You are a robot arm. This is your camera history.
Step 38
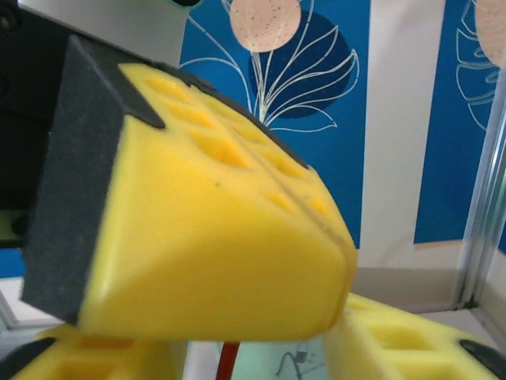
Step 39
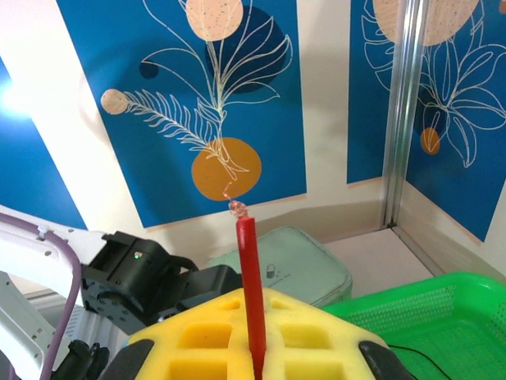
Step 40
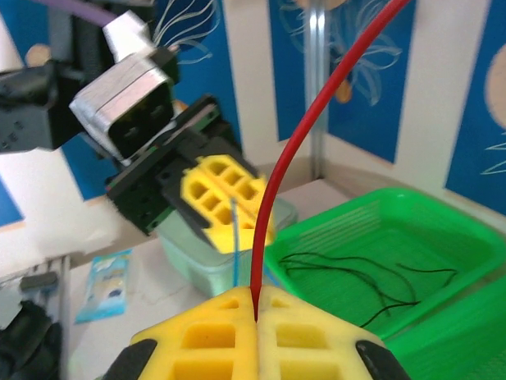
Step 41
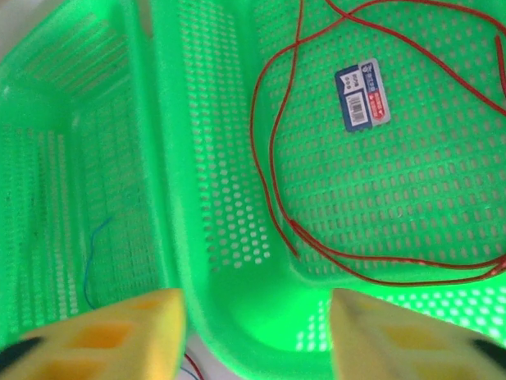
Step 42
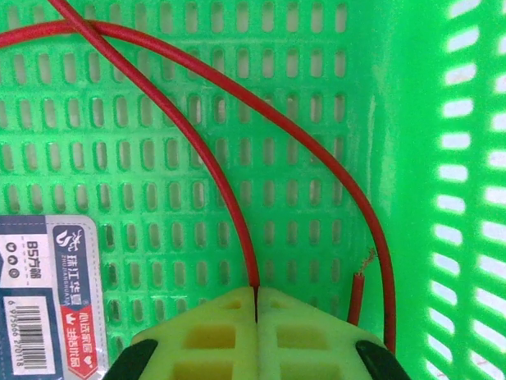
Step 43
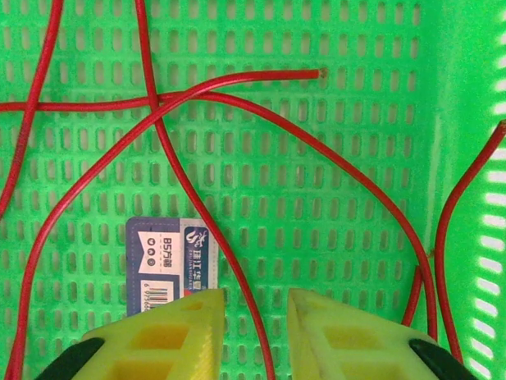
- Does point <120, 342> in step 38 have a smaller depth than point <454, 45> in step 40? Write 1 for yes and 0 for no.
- 1
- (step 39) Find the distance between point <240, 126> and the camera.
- Around 0.70 meters.
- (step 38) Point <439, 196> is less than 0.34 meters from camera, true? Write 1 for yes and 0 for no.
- 0
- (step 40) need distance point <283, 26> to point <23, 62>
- Around 0.56 meters.
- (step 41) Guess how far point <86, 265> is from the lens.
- Around 0.41 meters.
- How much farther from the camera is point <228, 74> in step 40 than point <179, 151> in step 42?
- 0.68 meters.
